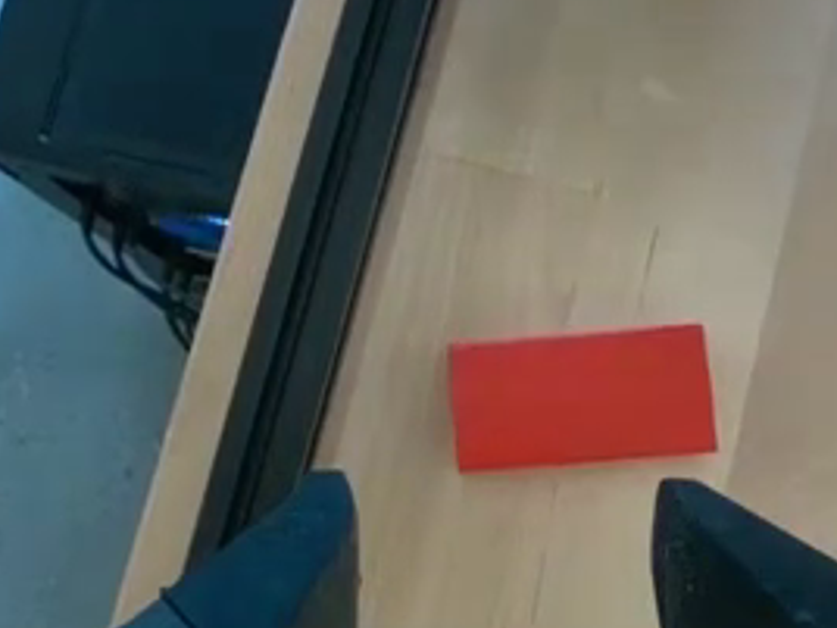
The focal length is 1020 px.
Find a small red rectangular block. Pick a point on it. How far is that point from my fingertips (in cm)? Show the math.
Where the fingertips would meet: at (512, 527), depth ≈ 11.0 cm
Small red rectangular block: at (585, 398), depth ≈ 23.7 cm
Forward = object depth - fingertip depth = 23.7 - 11.0 = 12.7 cm
Right of the fingertips ≈ 2.9 cm
Down from the fingertips ≈ -0.8 cm
Straight-line distance = sqrt(forward^2 + right^2 + down^2) = sqrt(12.7^2 + 2.9^2 + (-0.8)^2) = 13.1 cm
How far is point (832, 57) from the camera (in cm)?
25.9
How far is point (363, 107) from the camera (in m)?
0.250
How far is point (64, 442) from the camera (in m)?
1.085
